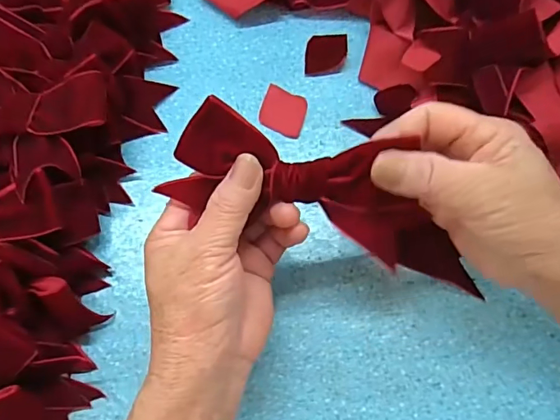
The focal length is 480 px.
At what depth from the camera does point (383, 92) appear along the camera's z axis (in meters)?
0.350

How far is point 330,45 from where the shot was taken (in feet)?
1.230

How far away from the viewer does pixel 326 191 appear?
25.1 cm

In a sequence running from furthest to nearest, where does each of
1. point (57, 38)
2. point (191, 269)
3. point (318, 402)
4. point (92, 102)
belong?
point (57, 38) > point (92, 102) > point (318, 402) > point (191, 269)

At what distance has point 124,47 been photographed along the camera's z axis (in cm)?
35.3

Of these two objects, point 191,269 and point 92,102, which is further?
point 92,102

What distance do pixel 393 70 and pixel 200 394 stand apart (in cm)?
26.7

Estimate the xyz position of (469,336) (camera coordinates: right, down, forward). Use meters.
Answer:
(0.117, 0.079, 0.295)

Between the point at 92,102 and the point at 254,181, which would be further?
the point at 92,102

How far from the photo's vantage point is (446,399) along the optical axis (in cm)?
28.3

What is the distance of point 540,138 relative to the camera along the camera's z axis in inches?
12.04

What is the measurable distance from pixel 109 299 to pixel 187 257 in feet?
0.375

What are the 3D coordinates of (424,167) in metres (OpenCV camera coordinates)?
(0.072, -0.021, 0.235)

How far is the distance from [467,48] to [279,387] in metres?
0.251

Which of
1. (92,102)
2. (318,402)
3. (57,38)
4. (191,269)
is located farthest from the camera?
(57,38)

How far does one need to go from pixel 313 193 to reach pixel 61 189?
0.164 m

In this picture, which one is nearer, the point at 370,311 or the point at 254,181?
the point at 254,181

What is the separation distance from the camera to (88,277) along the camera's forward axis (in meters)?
0.317

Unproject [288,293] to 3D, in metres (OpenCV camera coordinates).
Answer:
(0.006, 0.054, 0.310)

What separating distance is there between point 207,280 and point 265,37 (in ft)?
0.787

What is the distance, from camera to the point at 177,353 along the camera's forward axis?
0.723ft

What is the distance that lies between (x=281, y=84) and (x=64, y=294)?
21.5 cm

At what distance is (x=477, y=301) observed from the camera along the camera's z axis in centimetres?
30.3
